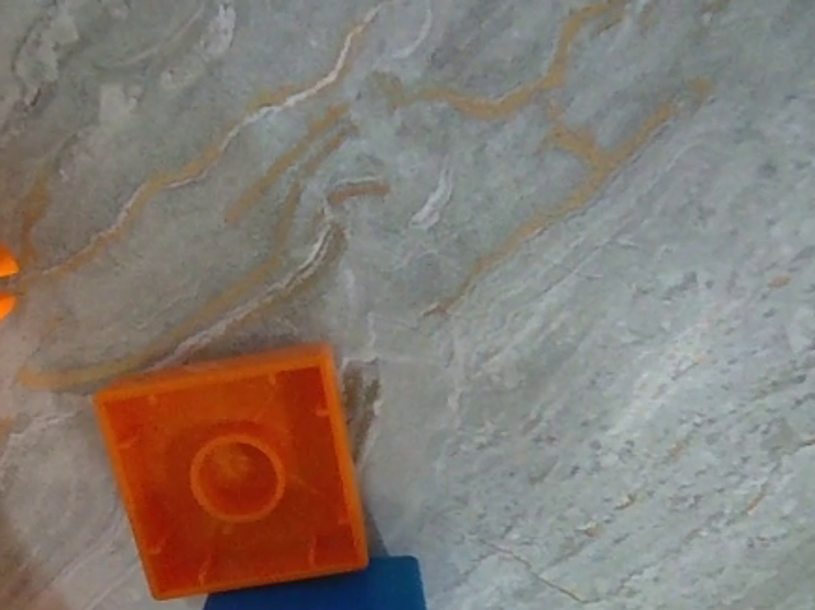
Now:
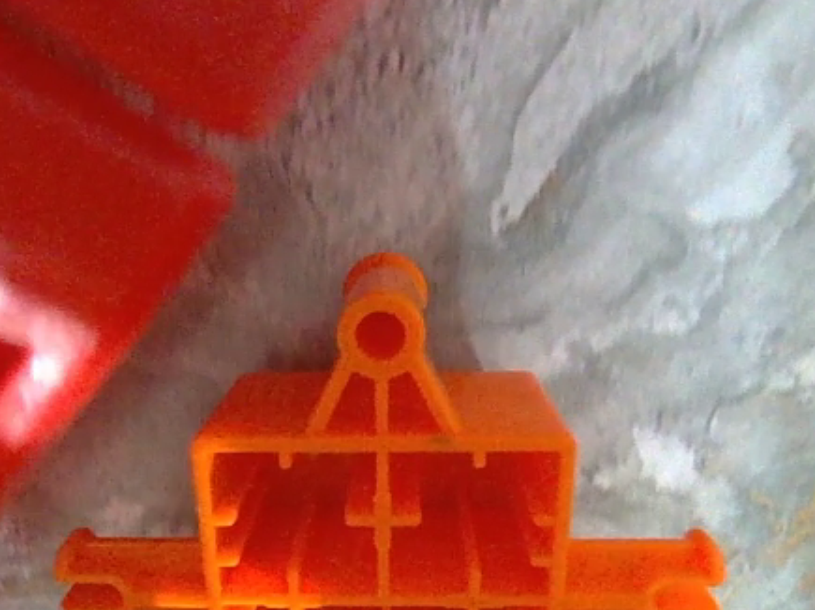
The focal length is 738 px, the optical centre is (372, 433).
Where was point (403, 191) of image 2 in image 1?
out of view
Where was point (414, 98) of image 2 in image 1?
out of view
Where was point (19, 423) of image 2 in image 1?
out of view
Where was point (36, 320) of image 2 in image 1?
out of view
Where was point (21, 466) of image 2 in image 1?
out of view
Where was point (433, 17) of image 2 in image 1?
out of view
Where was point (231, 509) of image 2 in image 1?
out of view
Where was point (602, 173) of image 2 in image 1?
out of view
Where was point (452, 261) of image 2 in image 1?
out of view
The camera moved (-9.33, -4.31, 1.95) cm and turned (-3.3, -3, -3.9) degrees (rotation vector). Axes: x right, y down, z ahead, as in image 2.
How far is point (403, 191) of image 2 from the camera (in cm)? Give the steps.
In image 1: out of view, so can't triangulate
Depth by eye ≈ 7.5 cm
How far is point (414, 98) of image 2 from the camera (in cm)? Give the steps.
In image 1: out of view, so can't triangulate
Depth by eye ≈ 7.2 cm
